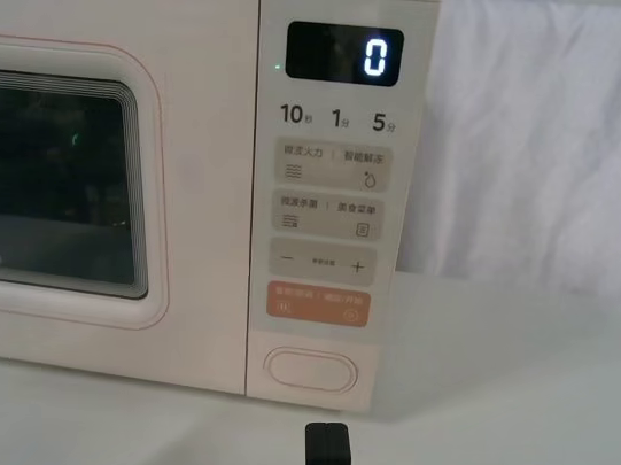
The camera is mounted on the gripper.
the button @ (316, 370) depth (from camera): 27.9 cm
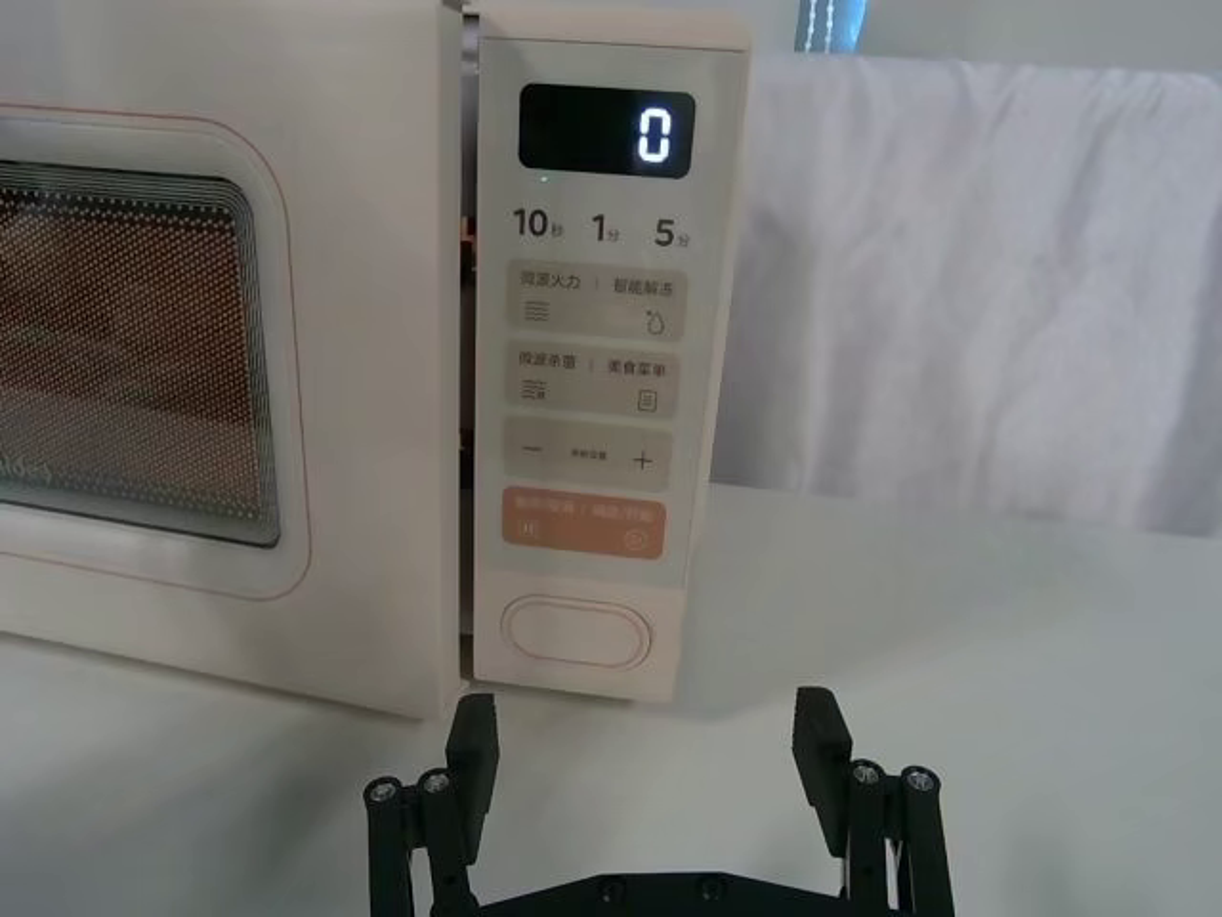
the button @ (579, 631) depth (from camera): 28.7 cm
